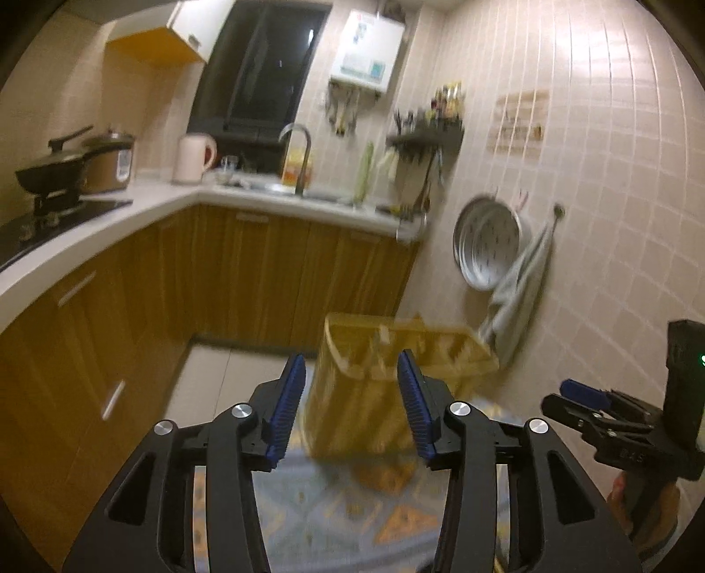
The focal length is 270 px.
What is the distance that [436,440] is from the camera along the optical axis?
7.1 centimetres

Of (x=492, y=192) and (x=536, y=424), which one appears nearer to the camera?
(x=536, y=424)

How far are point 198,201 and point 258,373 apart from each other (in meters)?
0.851

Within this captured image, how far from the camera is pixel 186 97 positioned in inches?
41.45

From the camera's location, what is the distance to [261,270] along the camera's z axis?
3.824ft

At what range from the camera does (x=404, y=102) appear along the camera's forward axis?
1264mm

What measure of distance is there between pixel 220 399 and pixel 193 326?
1.418ft

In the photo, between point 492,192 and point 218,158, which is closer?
point 492,192

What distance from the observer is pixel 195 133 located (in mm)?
1285

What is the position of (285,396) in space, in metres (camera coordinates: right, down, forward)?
(-0.024, 0.038, 0.091)

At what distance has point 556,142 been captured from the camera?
48.8cm

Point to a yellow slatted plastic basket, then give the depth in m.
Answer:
(388, 379), 0.204 m

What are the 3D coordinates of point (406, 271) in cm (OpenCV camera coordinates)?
(26.0, -9.9, 129.5)

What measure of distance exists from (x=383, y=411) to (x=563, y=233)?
0.607m

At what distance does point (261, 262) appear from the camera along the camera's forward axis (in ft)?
3.769

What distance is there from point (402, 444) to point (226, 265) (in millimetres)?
1090

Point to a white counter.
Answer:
(110, 220)

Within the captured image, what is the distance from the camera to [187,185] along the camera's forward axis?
99.6cm

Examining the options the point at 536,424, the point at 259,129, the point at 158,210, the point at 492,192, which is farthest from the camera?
the point at 259,129
